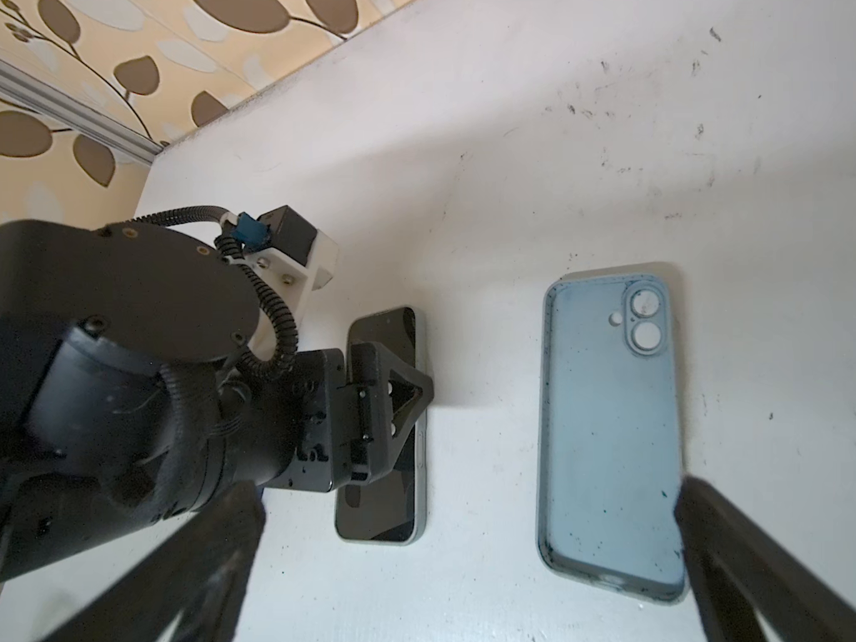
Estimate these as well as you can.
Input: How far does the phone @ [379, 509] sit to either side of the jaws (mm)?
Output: Left 58 mm
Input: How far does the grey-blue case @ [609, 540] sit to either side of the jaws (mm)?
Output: Right 73 mm
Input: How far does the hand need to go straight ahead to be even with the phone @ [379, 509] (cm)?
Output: Roughly 12.5 cm
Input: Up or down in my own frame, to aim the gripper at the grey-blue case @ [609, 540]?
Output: Down
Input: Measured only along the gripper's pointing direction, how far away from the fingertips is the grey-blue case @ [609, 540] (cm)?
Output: Roughly 7.1 cm
